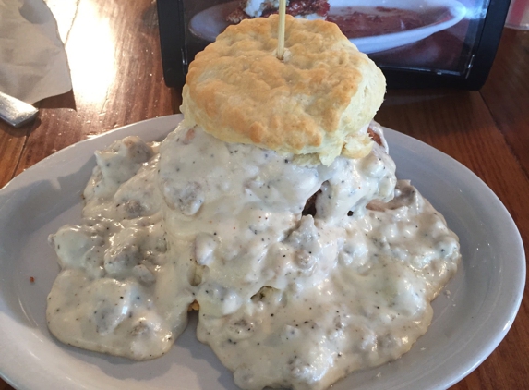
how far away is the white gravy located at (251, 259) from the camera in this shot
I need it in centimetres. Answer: 35.3 centimetres
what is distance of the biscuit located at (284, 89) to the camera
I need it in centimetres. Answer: 33.9 centimetres
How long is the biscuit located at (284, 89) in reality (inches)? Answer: 3.7 inches
